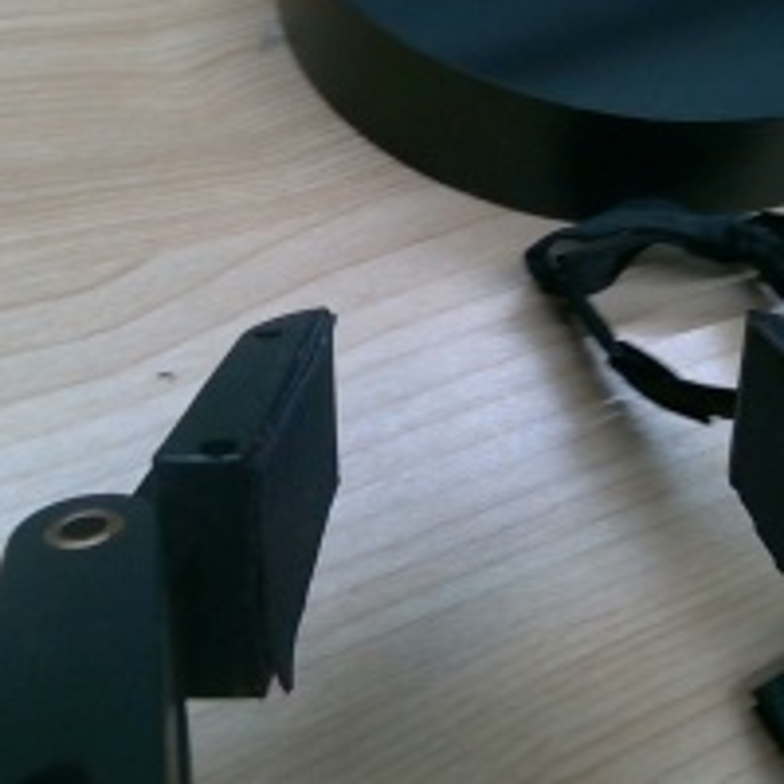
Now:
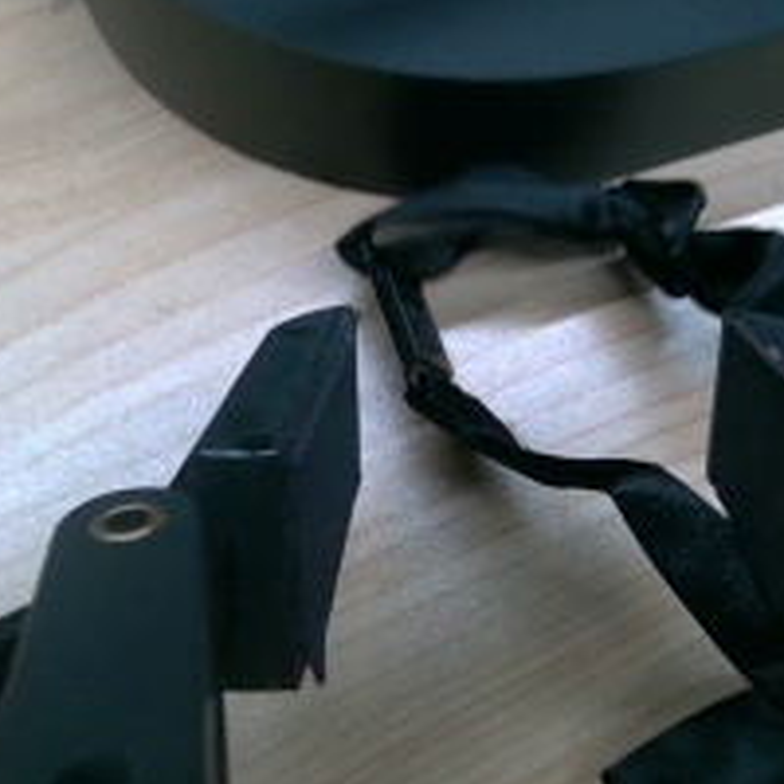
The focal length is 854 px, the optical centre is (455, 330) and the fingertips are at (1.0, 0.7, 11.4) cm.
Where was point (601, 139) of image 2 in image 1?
[732, 179]
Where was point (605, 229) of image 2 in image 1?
[744, 251]
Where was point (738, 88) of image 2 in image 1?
out of view
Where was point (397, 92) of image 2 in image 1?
[566, 124]
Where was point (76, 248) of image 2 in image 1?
[290, 243]
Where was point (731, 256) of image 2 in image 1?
out of view
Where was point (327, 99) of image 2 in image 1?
[505, 130]
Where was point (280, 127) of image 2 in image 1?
[462, 153]
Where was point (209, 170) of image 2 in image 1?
[399, 187]
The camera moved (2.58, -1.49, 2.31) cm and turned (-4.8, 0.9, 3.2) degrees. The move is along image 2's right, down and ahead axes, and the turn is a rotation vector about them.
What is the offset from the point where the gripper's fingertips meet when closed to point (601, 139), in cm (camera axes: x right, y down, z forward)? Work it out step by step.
Same point in image 1: (732, 179)
Lens distortion: small
Corrected for the turn = (732, 179) rotated by (4.8, -0.9, -3.2) degrees = (711, 90)
Disparity in x = 711 - 601 = 110 px
Pixels from centre = 711 - 455 = 256 px
Depth = (focal length * move right - pixels from centre * move ahead) / disparity = (854 * 2.58 - 256 * 2.31) / 110 = (2203.32 - 591.36) / 110 = 1611.96 / 110 = 14.7 cm
Right of the camera = (x - centre x) * depth / focal length = (601 - 455) * 14.7 / 854 = 2.5 cm
Down from the camera = (y - centre y) * depth / focal length = (139 - 330) * 14.7 / 854 = -3.3 cm
From the fingertips = (right, down, depth) - fingertips = (2.5, -3.3, 14.7) - (1.0, 0.7, 11.4) = (1.5, -4.0, 3.3) cm
Between the fingers? no
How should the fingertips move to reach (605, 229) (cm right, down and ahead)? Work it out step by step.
Same point in image 1: (744, 251)
Lens distortion: small
Corrected for the turn = (744, 251) rotated by (4.8, -0.9, -3.2) degrees = (726, 163)
Disparity in x = 726 - 605 = 121 px
Pixels from centre = 726 - 455 = 271 px
Depth = (focal length * move right - pixels from centre * move ahead) / disparity = (854 * 2.58 - 271 * 2.31) / 121 = (2203.32 - 626.01) / 121 = 1577.31 / 121 = 13.0 cm
Right of the camera = (x - centre x) * depth / focal length = (605 - 455) * 13.0 / 854 = 2.3 cm
Down from the camera = (y - centre y) * depth / focal length = (229 - 330) * 13.0 / 854 = -1.5 cm
From the fingertips = (right, down, depth) - fingertips = (2.3, -1.5, 13.0) - (1.0, 0.7, 11.4) = (1.3, -2.2, 1.6) cm
Between the fingers? no
